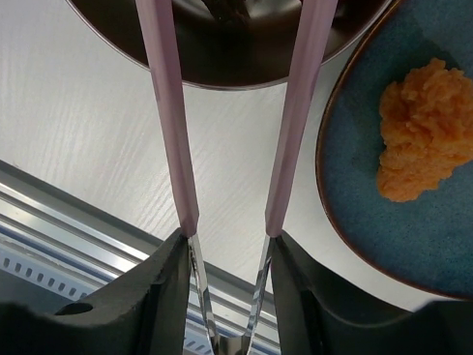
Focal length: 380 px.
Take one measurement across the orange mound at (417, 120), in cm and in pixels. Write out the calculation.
Real span: about 4.5 cm
Edge pixels: (397, 82), (447, 177)
Span in pixels = sqrt((447 - 397)^2 + (177 - 82)^2) = 107 px
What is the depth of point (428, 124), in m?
0.135
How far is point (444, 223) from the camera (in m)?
0.208
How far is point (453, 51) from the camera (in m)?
0.147
